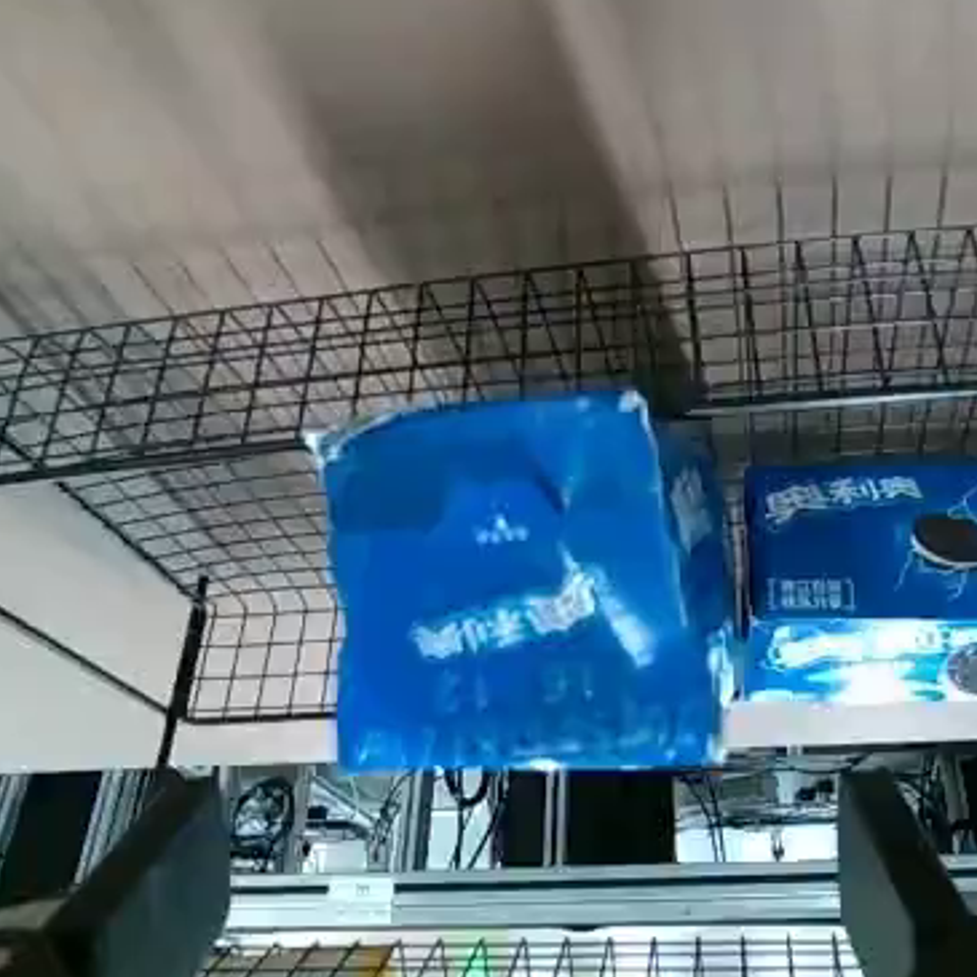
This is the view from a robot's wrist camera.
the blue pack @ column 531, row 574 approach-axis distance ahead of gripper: 5 cm.
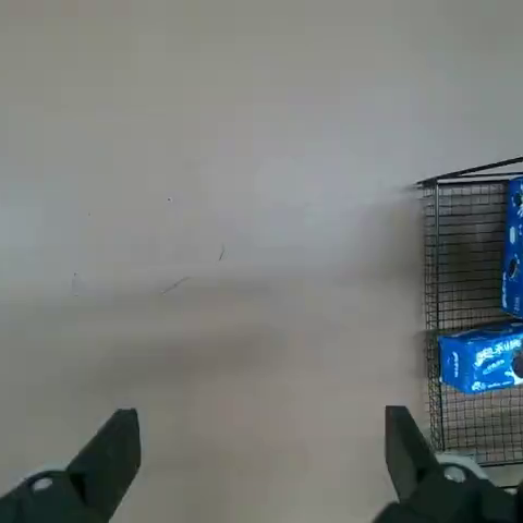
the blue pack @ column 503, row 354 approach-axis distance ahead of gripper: 31 cm.
